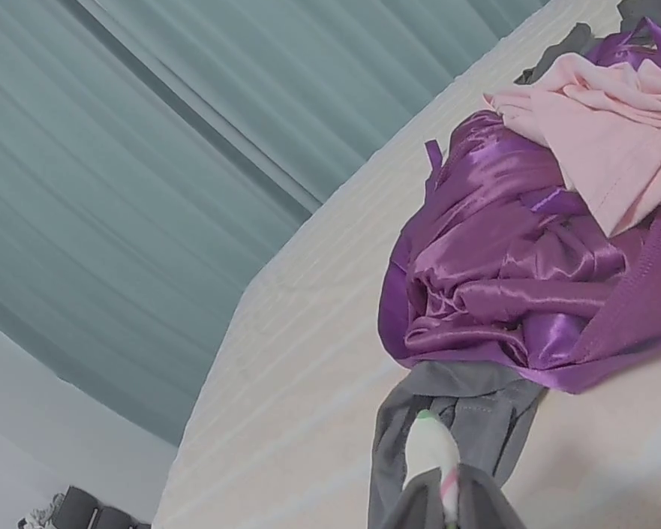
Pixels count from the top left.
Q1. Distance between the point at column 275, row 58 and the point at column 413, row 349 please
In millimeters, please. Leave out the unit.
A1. 1228

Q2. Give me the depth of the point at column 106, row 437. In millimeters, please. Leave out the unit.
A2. 1819

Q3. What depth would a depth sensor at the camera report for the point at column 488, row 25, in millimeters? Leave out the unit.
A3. 1077

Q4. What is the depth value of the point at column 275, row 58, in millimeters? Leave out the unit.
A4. 1187

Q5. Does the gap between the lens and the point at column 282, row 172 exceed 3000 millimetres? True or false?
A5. False

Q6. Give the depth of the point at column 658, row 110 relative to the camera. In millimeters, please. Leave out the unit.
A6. 122

